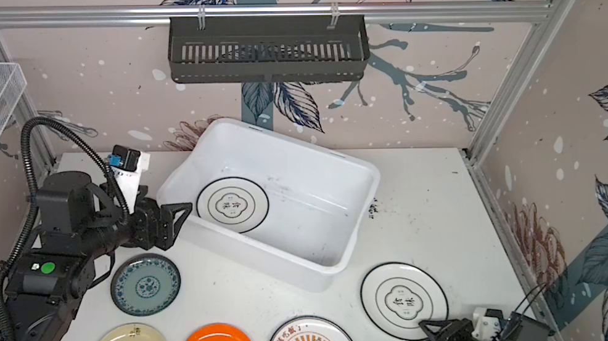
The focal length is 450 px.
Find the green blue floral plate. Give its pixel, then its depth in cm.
(145, 284), 98.5 cm
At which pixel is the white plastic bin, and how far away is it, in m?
(296, 212), 1.116 m
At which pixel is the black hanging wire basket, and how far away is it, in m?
(327, 48), 0.956 m
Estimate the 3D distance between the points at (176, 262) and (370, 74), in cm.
64.4
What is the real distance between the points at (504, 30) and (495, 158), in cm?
37.1
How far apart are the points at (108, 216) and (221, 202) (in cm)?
51.9
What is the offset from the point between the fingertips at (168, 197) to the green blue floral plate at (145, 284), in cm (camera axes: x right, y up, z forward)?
-9.0, -19.4, 24.6
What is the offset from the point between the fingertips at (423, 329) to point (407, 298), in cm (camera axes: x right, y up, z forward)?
-1.3, 5.1, 5.2
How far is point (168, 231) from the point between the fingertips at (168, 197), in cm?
10.4
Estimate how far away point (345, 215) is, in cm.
110.3
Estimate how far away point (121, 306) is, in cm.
94.5
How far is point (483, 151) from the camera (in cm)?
123.0
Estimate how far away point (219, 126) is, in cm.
110.6
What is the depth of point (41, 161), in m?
1.25
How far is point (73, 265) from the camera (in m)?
0.52
